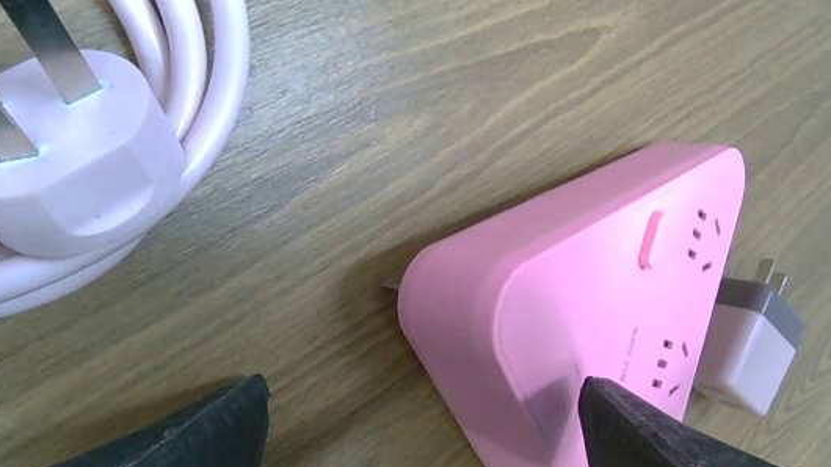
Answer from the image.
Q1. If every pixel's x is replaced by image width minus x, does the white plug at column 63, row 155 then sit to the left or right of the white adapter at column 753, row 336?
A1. right

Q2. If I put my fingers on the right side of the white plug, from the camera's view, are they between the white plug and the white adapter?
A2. yes

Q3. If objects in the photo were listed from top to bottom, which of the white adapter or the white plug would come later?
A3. the white adapter

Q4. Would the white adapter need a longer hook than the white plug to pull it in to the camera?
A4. yes

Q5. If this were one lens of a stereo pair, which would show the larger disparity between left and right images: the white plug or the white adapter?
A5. the white plug

